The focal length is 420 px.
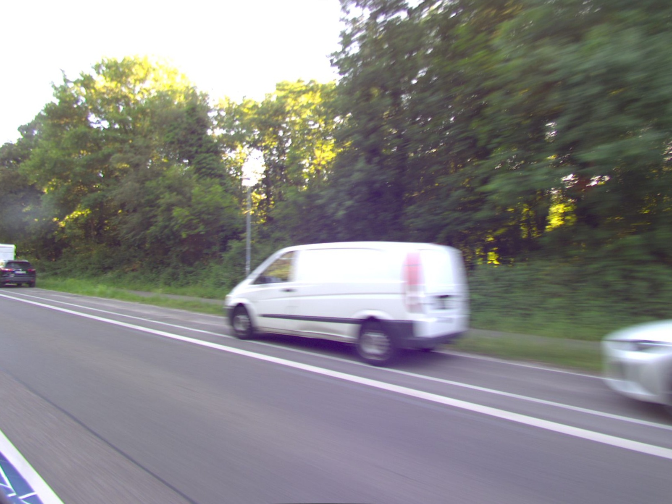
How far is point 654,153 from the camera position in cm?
859

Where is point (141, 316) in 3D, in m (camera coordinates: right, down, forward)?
(-5.71, 1.84, 12.19)

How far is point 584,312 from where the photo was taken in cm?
1094

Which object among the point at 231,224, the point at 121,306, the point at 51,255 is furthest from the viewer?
the point at 51,255

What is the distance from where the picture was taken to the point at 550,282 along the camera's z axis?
37.6ft

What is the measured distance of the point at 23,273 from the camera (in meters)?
23.9

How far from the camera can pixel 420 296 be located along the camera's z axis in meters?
6.01

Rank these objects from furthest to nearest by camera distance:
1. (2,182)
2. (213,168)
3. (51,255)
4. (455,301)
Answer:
1. (51,255)
2. (2,182)
3. (213,168)
4. (455,301)

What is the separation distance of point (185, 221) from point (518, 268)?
16265 mm

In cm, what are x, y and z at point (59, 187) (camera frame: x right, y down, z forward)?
(-1926, -440, 2875)

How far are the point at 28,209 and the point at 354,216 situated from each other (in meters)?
35.9

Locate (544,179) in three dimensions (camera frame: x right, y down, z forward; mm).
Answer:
(4977, -1691, 10124)

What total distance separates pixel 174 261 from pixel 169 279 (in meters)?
1.06

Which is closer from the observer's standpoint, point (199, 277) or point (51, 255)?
point (199, 277)

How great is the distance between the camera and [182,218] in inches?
838

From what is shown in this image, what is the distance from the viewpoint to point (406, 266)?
6.04 meters

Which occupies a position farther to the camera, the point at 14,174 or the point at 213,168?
the point at 14,174

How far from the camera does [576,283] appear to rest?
37.2 ft

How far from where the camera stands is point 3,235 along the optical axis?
37374mm

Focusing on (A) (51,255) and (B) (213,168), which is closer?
(B) (213,168)

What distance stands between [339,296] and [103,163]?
2713 centimetres

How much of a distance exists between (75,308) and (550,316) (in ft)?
47.9

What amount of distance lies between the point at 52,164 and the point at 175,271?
11.7m
